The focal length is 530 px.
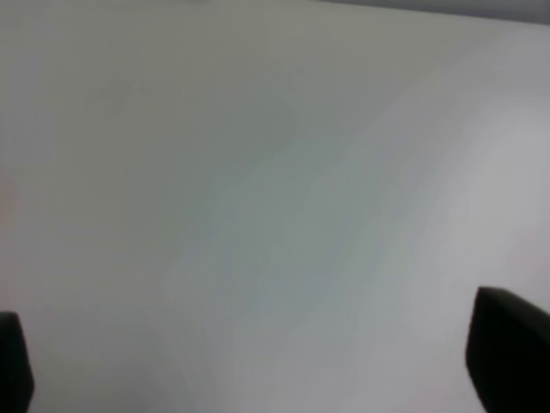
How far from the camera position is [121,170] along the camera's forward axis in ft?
1.473

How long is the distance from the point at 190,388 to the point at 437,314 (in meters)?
0.180

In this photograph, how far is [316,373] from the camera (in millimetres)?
357

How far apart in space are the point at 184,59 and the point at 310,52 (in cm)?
12.6

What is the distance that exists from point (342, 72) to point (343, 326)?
261 millimetres

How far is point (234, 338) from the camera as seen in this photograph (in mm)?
370

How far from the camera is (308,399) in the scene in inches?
13.69

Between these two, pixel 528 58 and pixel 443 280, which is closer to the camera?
pixel 443 280

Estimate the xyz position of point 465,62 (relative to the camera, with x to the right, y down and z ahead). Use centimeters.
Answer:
(18.2, -15.3, 52.4)

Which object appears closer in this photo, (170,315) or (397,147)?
(170,315)

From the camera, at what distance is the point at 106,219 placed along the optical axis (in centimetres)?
42.2

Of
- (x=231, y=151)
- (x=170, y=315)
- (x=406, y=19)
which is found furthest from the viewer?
(x=406, y=19)

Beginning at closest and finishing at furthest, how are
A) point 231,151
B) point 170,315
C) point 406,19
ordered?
point 170,315 < point 231,151 < point 406,19

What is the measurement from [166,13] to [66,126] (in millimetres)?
174

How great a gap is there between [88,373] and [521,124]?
412 mm

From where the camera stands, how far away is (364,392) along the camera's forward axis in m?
0.350

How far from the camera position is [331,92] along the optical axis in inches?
19.78

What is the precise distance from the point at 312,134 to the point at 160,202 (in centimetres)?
14.7

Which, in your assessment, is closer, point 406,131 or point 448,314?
point 448,314

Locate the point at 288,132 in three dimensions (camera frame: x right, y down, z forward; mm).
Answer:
(7, -77, 475)

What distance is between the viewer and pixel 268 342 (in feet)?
1.209

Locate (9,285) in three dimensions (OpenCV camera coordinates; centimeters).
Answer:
(-19.8, 5.0, 39.1)

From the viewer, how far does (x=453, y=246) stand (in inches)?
16.16
